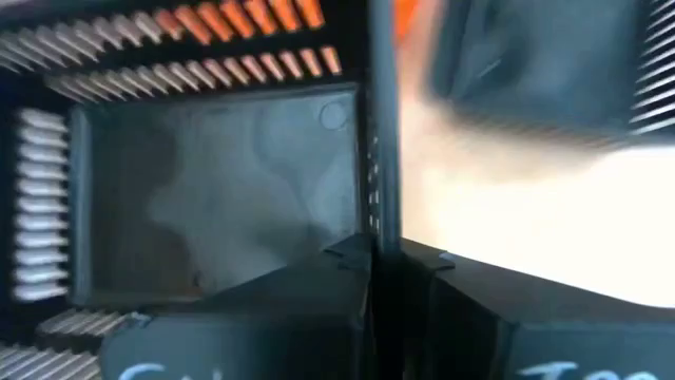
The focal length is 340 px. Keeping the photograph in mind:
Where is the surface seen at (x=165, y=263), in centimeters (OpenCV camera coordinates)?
(-10.4, 4.1, 20.2)

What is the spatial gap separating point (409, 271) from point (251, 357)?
0.04 m

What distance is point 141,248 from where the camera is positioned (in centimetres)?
20.6

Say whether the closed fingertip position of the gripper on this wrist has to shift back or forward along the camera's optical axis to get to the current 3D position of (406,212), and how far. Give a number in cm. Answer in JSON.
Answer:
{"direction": "forward", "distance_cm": 5.7}

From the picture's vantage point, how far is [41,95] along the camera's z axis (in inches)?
7.80

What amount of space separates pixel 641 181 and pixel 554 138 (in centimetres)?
4.1

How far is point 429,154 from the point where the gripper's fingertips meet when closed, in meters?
0.08

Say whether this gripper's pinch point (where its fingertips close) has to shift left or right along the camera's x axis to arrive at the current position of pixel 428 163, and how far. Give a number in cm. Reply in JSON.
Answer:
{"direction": "right", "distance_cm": 3.3}

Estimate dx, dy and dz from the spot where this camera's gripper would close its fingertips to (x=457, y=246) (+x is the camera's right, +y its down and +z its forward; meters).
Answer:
(0.045, 0.006, 0.051)

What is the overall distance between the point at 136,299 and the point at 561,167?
0.795ft

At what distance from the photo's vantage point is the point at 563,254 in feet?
0.50

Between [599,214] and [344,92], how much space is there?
136 mm

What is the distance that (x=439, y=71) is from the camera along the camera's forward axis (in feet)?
0.57

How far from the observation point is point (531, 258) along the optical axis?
15.5 centimetres

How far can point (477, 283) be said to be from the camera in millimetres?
53

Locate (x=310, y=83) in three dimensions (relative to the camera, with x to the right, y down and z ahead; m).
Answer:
(-0.017, -0.062, 0.191)

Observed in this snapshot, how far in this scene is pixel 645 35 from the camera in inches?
6.32

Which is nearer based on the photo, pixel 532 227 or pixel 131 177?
pixel 532 227

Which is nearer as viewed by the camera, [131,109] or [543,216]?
[543,216]

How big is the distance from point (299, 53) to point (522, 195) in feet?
0.41

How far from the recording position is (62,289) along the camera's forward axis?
20.5 cm

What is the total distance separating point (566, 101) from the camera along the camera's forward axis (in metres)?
0.16

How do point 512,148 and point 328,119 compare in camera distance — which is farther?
point 328,119

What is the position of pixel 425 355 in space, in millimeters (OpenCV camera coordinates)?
(16, 30, 63)

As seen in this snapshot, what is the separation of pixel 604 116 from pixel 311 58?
142 mm
